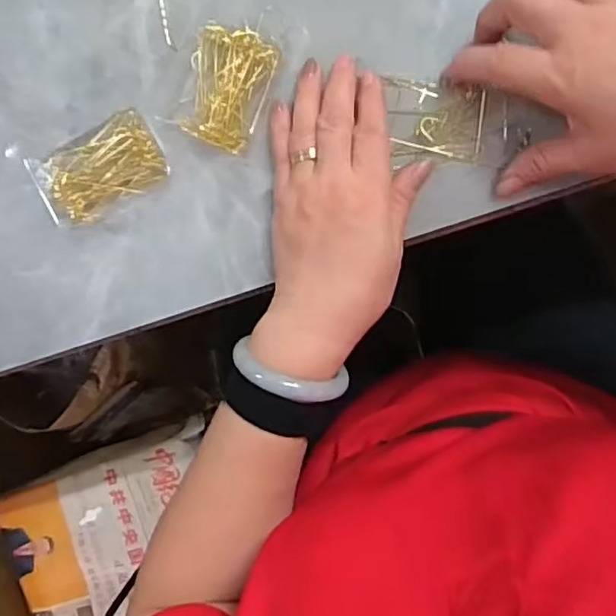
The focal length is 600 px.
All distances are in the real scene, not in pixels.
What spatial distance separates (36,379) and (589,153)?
67.0cm

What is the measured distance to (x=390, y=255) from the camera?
1.088ft

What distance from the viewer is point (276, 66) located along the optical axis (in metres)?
0.35

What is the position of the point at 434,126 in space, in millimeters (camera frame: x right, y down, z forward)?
(75, -107, 356)

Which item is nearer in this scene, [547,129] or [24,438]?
[547,129]

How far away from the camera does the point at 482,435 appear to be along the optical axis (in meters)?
0.35

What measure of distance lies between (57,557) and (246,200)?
0.56 m

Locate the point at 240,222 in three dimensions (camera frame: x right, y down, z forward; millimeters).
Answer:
(-42, -53, 374)

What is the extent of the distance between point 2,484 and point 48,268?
0.56 m

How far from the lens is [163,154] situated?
1.223ft

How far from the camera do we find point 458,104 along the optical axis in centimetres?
35.3

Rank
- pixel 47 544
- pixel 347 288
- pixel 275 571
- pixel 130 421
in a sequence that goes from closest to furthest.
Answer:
pixel 275 571, pixel 347 288, pixel 47 544, pixel 130 421

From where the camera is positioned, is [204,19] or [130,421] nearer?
[204,19]

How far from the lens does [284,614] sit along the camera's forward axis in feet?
0.90

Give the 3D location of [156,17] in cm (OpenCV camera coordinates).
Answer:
(-9.3, -17.7, 36.9)

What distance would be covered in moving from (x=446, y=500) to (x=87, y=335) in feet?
0.79

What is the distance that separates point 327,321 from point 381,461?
95 mm

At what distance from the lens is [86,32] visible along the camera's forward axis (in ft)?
1.23

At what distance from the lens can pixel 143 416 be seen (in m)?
0.82

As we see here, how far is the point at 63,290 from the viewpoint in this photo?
1.271ft

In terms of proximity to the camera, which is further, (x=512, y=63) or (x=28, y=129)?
(x=28, y=129)

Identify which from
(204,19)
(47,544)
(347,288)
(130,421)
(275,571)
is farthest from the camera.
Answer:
(130,421)

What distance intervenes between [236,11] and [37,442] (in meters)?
0.68
